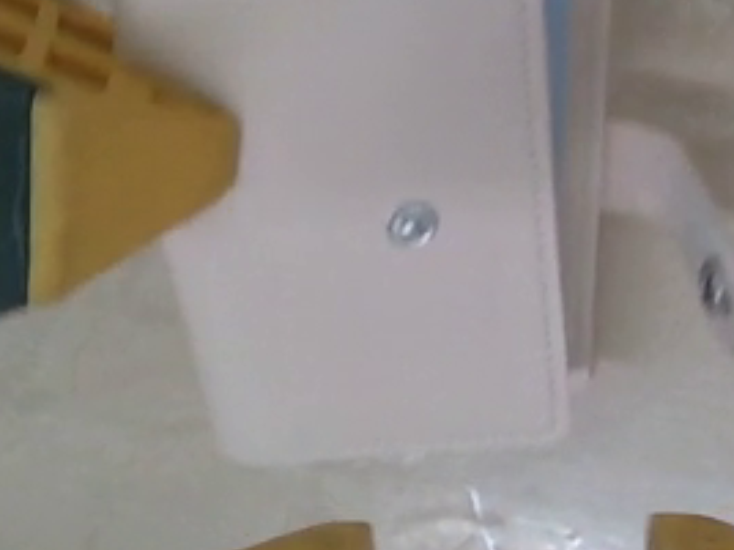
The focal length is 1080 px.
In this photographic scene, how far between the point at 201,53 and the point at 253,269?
1.60 inches

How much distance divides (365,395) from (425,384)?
0.039 ft

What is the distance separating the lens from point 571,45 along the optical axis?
18.2cm

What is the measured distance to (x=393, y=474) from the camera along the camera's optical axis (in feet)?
0.87

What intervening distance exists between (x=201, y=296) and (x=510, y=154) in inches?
2.55

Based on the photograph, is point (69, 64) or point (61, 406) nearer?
point (69, 64)

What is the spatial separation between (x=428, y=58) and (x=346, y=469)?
13.2 centimetres

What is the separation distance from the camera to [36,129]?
158 millimetres

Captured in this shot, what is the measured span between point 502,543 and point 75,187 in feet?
0.45

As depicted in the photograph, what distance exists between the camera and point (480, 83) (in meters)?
0.17

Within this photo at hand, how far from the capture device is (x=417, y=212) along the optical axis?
184 mm

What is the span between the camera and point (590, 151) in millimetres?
195

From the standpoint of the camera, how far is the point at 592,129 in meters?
0.20

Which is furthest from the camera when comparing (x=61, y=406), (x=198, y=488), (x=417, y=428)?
(x=61, y=406)

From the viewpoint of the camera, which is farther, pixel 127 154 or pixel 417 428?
pixel 417 428

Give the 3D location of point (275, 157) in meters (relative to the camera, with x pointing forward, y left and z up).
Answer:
(0.186, 0.015, 0.020)

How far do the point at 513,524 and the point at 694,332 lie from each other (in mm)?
63

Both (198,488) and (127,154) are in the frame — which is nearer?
(127,154)

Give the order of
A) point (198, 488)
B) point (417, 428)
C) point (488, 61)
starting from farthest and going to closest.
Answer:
point (198, 488) > point (417, 428) > point (488, 61)

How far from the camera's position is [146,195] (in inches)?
6.92

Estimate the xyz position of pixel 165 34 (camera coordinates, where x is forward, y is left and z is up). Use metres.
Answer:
(0.176, 0.032, 0.039)

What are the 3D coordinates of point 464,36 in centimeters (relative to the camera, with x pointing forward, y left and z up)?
(16.6, -1.5, 3.7)

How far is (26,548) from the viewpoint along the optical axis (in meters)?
0.33
